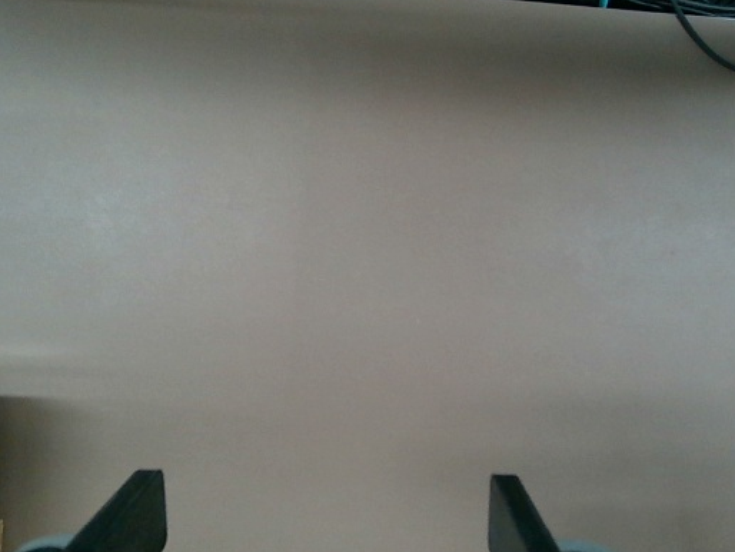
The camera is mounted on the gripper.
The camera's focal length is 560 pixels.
Is the spot at pixel [205, 335] less than 40 cm from the camera?
(A) Yes
(B) No
(B)
What's the z-distance of the spot at pixel [441, 469] from the camera?
(A) 54.4 cm
(B) 16.9 cm
(C) 9.4 cm
(D) 30.3 cm
(A)
What's the depth of the spot at pixel [322, 431] in this frame?
(A) 26.1 cm
(B) 54.2 cm
(C) 6.1 cm
(D) 12.6 cm
(B)
How far from the camera would you say the spot at pixel [425, 289] is?
(A) 54.9 cm
(B) 96.4 cm
(A)
How far is the spot at pixel [263, 329] from me, looking through this camera?
(A) 113.6 cm
(B) 26.1 cm
(C) 54.5 cm
(D) 12.5 cm
(C)
